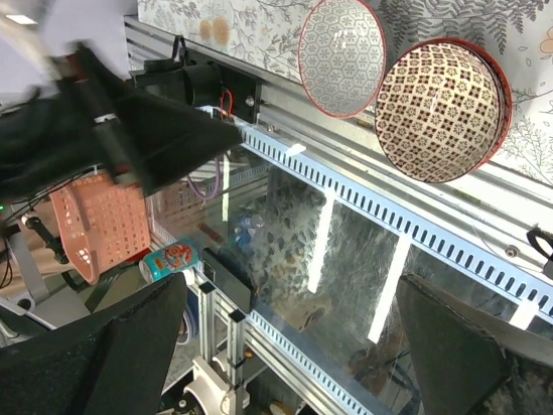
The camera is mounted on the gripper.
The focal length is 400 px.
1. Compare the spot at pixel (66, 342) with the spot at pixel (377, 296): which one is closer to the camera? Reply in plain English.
That's the spot at pixel (66, 342).
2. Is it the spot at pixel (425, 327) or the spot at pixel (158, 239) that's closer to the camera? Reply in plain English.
The spot at pixel (425, 327) is in front.
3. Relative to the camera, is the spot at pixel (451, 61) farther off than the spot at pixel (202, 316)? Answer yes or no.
No.
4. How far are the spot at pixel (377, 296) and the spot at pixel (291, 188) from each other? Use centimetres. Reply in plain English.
About 20.0 cm apart.
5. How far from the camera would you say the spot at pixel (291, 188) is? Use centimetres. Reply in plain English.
Depth: 59.9 cm.
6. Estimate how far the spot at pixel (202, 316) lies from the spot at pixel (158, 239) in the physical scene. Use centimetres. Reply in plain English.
24.0 cm or so.
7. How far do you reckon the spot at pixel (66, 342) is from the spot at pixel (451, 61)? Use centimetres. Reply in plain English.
Looks like 32.4 cm.
